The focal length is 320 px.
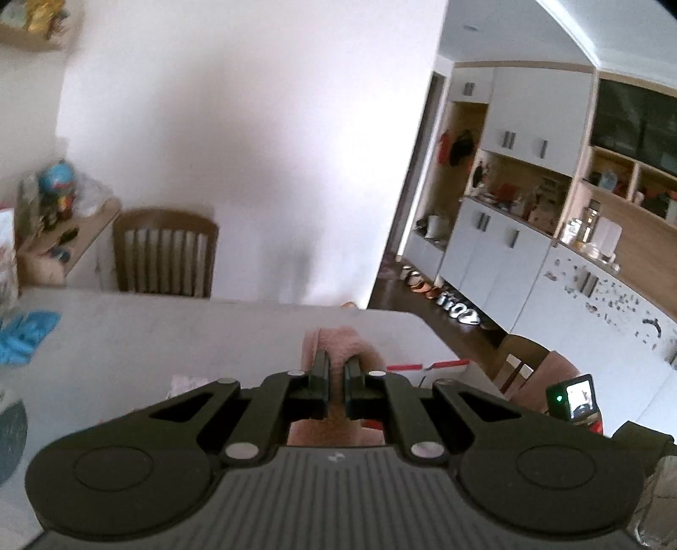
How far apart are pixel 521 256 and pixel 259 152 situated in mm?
1953

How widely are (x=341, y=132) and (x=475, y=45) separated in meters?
1.813

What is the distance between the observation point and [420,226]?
10.858 ft

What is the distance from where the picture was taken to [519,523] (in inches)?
1.33

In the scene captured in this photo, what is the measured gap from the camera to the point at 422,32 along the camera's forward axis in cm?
110.9

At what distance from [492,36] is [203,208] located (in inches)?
91.77

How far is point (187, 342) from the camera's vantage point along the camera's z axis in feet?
1.908

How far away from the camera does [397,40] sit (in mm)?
1108

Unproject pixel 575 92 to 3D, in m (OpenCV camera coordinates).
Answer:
(1.613, -1.284, 1.376)

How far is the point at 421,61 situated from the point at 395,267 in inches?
91.98

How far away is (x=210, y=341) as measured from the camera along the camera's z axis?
0.605 metres

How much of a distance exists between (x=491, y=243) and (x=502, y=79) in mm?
1419

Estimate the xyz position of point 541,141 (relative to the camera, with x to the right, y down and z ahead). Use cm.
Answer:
(147.1, -101.8, 175.1)

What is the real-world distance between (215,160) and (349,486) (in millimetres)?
1328

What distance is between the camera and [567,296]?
172.3 cm

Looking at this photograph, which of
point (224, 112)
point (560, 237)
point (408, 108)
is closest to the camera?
point (224, 112)

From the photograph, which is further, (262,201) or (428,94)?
(428,94)

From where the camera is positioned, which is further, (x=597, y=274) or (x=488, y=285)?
(x=488, y=285)

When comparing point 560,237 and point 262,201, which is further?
point 560,237

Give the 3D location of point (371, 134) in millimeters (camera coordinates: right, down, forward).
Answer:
(162, -673, 1324)

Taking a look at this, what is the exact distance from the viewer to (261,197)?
130.8 centimetres

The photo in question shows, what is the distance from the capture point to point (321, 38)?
3.370 feet

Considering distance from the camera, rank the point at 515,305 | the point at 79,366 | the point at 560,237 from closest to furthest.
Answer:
the point at 79,366 → the point at 560,237 → the point at 515,305
